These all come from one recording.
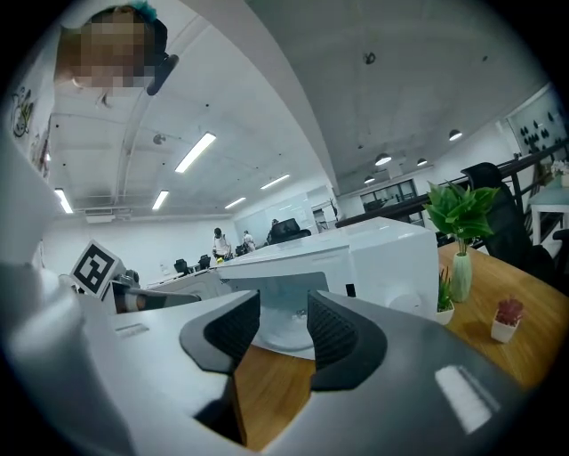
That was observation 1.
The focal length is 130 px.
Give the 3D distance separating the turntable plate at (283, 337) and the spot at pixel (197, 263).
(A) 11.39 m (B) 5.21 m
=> (B)
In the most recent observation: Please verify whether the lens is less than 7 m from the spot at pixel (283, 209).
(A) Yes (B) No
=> (A)
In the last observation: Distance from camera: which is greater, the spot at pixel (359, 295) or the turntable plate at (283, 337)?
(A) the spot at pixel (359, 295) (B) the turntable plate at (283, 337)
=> (B)
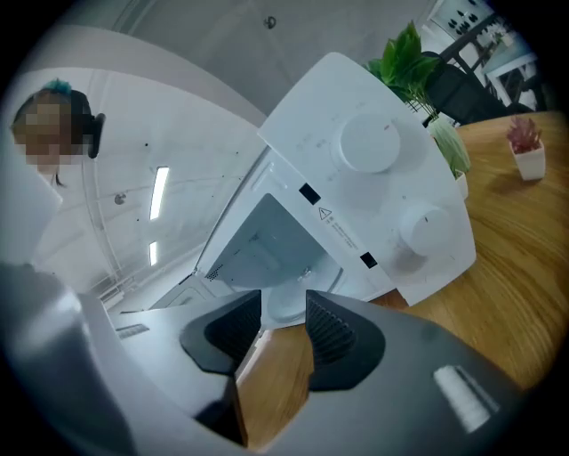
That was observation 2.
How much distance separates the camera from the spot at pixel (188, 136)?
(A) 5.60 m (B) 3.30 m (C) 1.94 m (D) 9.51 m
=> (C)
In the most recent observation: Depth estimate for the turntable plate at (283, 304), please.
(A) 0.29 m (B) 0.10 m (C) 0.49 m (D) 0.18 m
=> (A)
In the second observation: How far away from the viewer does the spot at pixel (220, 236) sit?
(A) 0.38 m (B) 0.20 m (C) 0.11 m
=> (B)
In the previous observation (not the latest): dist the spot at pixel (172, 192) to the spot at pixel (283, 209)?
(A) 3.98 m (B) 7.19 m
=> (A)
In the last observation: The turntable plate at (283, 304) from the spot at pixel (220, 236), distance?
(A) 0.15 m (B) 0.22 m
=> (B)
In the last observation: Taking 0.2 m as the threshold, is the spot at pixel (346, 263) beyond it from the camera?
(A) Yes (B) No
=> (B)
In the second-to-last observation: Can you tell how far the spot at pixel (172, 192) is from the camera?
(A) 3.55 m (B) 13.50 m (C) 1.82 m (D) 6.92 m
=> (A)
